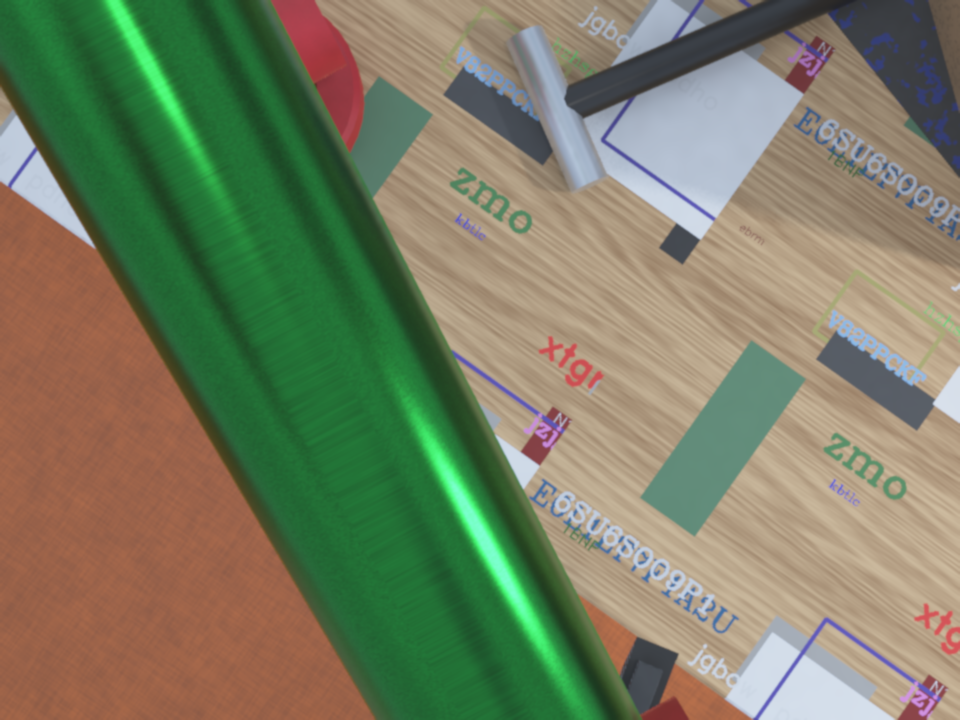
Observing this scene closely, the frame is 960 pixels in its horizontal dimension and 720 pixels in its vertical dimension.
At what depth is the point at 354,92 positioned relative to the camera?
2.671 feet

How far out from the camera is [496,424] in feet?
2.765

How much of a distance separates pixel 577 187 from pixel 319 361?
51.2 cm

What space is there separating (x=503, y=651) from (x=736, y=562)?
0.504 meters

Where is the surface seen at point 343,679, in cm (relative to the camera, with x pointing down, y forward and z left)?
(43.1, 168.0, 18.4)

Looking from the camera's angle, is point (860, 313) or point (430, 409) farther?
point (860, 313)

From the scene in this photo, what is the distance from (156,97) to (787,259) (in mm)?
605

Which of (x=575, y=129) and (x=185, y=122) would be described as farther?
(x=575, y=129)

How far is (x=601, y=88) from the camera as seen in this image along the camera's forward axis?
82.2cm

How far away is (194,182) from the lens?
0.321m

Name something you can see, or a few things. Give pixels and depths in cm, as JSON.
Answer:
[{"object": "hammer", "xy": [637, 75], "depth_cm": 82.2}]

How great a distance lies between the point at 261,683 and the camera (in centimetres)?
168.0

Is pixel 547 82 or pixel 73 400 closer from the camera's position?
pixel 547 82

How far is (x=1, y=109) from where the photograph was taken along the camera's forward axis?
849 mm

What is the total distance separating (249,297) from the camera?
0.330 meters

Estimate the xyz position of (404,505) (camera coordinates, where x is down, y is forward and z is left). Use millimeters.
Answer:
(41, 350, 21)

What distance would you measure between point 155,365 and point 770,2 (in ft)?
3.607

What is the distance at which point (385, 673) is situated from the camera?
0.369 meters
